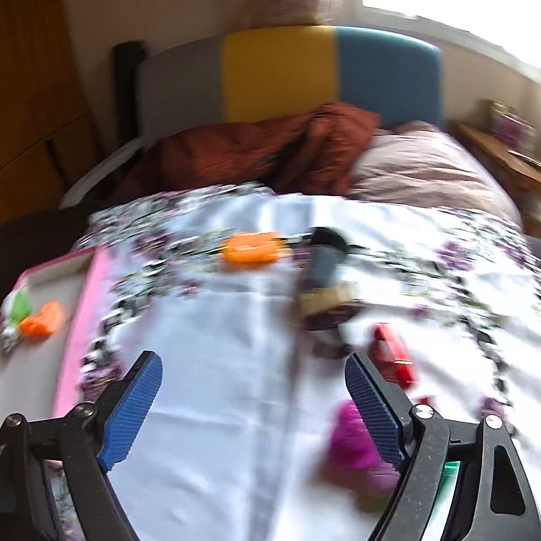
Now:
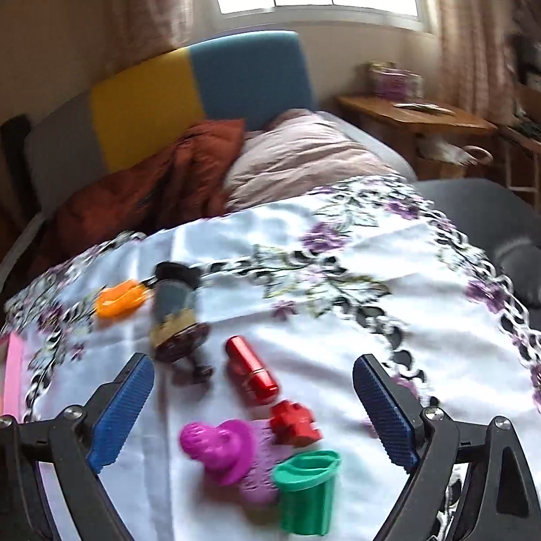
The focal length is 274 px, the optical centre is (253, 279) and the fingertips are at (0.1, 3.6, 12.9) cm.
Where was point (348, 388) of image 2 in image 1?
[464, 399]
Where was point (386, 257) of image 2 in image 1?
[499, 294]
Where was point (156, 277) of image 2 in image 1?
[307, 238]
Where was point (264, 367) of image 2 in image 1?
[411, 360]
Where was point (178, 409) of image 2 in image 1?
[312, 381]
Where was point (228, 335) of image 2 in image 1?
[369, 320]
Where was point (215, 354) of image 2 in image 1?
[358, 335]
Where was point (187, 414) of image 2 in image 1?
[323, 388]
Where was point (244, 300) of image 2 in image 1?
[385, 290]
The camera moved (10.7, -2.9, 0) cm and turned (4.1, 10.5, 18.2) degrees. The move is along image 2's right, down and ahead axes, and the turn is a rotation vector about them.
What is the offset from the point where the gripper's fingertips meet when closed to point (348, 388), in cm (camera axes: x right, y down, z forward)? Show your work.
In image 1: (464, 399)
Lens distortion: too large to triangulate
Depth ≈ 21.4 cm
Right of the camera ≈ 8.3 cm
Down from the camera ≈ 9.5 cm
From the fingertips = (right, down, depth) - fingertips = (8.3, 9.5, 21.4) - (0.1, 3.6, 12.9) = (8.2, 5.9, 8.5) cm
Between the fingers? no
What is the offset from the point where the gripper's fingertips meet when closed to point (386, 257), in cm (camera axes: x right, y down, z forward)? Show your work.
In image 1: (499, 294)
Lens distortion: too large to triangulate
Depth ≈ 30.7 cm
Right of the camera ≈ 16.4 cm
Down from the camera ≈ -2.7 cm
From the fingertips = (right, down, depth) - fingertips = (16.4, -2.7, 30.7) - (0.1, 3.6, 12.9) = (16.3, -6.3, 17.8) cm
Between the fingers? no
